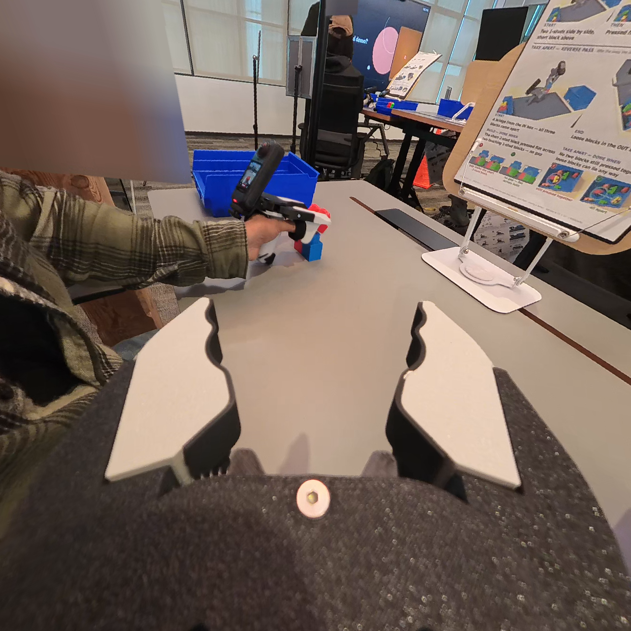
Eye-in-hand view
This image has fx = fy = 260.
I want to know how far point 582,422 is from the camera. 353 millimetres
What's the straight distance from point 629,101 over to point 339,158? 2309 millimetres
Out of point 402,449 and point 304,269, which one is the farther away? point 304,269
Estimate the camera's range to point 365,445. 298 millimetres
